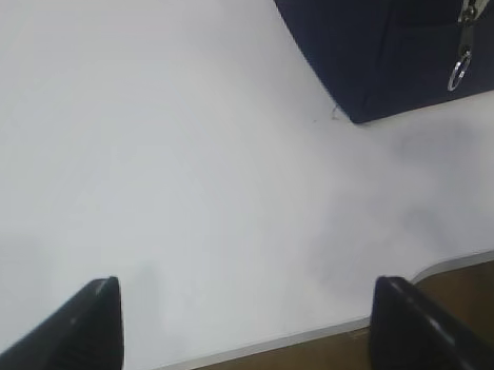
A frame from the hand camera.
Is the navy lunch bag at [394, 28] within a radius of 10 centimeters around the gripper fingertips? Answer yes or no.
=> No
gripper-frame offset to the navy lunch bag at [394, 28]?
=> 10.2 centimeters to the right, 4.2 centimeters up and 26.0 centimeters forward
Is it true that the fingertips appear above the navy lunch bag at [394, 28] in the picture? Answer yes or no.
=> No
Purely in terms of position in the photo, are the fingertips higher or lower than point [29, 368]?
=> Higher
